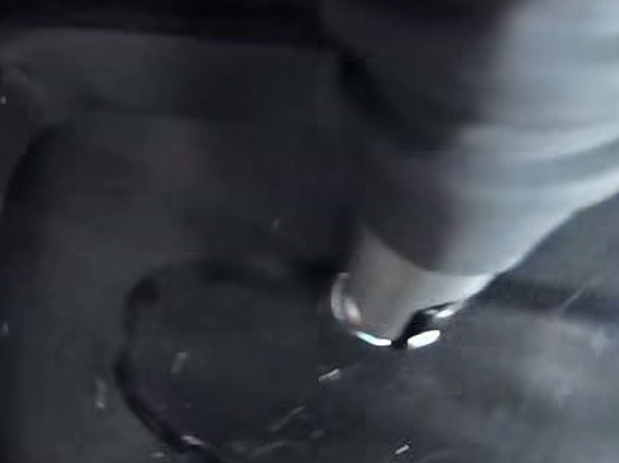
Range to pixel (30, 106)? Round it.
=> That's 18 centimeters.
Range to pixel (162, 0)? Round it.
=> That's 13 centimeters.
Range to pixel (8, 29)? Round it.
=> That's 16 centimeters.
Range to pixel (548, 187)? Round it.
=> That's 9 centimeters.
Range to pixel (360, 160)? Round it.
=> That's 9 centimeters.
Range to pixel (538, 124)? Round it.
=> That's 8 centimeters.
